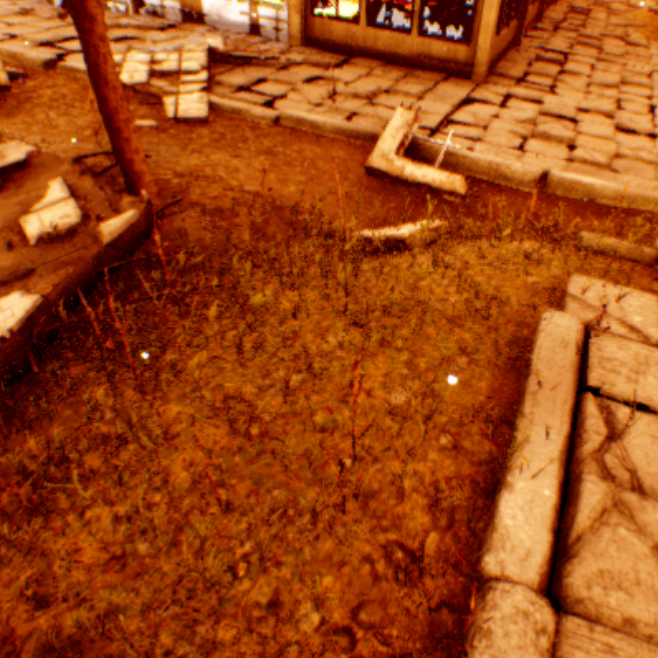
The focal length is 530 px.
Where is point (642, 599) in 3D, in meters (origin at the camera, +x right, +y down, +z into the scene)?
(1.66, 1.43, 2.54)

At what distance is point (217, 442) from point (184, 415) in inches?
14.3

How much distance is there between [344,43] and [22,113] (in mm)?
7900

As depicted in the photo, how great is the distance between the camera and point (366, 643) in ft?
8.78

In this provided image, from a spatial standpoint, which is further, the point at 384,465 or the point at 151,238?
the point at 151,238

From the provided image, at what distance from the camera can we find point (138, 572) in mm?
3032

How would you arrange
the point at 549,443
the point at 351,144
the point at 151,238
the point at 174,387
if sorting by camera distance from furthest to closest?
the point at 351,144 → the point at 151,238 → the point at 174,387 → the point at 549,443

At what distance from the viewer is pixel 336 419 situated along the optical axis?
3747 mm

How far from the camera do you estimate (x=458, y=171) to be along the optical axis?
29.6 ft

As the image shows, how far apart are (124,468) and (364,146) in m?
7.63

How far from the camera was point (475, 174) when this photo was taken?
29.3ft

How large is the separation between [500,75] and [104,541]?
14.2 metres

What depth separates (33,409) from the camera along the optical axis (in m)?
4.63

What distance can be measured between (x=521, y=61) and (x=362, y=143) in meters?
8.14

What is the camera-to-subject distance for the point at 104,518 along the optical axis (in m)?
3.31

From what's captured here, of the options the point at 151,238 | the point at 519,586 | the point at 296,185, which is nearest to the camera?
the point at 519,586

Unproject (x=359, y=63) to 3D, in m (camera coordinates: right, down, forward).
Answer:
(0.86, -6.65, 13.56)

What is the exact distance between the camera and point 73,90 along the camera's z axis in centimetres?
1115

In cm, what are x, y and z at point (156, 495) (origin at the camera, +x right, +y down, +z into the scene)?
(-102, 102, 338)

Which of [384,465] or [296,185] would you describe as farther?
[296,185]

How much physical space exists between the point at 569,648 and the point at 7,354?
4.61m

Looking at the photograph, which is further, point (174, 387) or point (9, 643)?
point (174, 387)

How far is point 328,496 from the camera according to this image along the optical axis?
3.34 metres
